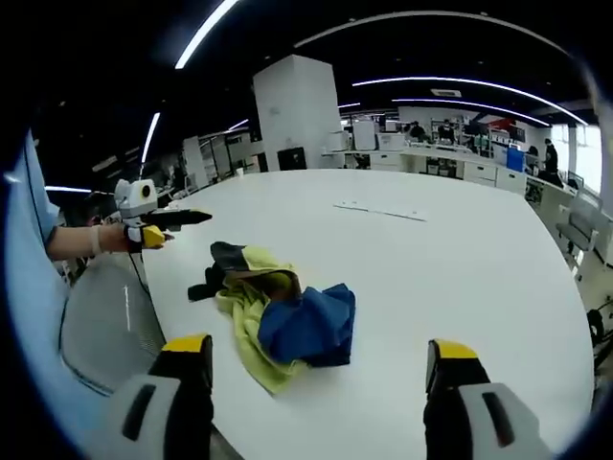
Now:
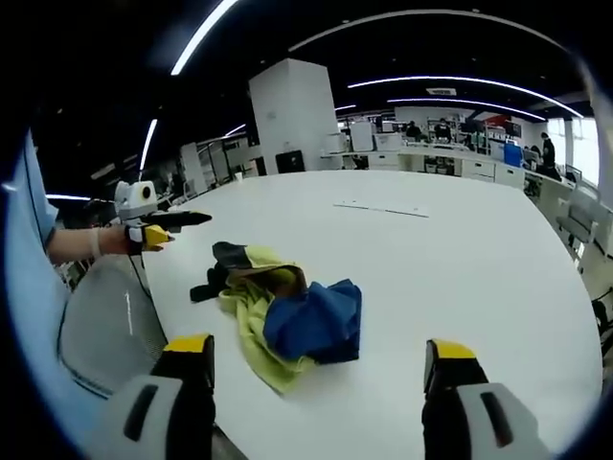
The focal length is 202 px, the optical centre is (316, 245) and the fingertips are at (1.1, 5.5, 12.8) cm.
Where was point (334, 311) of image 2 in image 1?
[327, 317]
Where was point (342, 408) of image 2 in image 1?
[334, 410]
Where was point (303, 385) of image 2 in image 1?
[295, 387]
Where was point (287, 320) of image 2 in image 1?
[281, 324]
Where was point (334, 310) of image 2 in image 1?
[327, 315]
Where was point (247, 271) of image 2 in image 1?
[244, 274]
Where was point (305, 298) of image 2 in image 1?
[299, 304]
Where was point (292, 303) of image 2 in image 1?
[287, 307]
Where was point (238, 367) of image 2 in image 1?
[234, 367]
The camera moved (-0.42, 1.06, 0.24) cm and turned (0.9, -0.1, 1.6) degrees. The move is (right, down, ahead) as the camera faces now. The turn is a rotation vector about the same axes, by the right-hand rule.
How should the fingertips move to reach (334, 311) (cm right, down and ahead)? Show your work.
Match in image 1: (327, 317)
Lens distortion: small
Corrected for the turn = (327, 317) rotated by (-0.9, 0.1, -1.6) degrees = (329, 320)
Parallax in y = 320 - 311 = 9 px, too small to triangulate
Depth: about 18.6 cm
Right of the camera: about 1.7 cm
Down from the camera: about 6.4 cm
From the fingertips = (right, down, depth) - fingertips = (1.7, 6.4, 18.6) - (1.1, 5.5, 12.8) = (0.6, 0.9, 5.8) cm
Between the fingers? no
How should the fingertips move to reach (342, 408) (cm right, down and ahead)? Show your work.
Match in image 1: (334, 410)
Lens distortion: too large to triangulate
Depth: about 14.0 cm
Right of the camera: about 2.4 cm
Down from the camera: about 15.1 cm
From the fingertips = (right, down, depth) - fingertips = (2.4, 15.1, 14.0) - (1.1, 5.5, 12.8) = (1.3, 9.6, 1.2) cm
Between the fingers? no
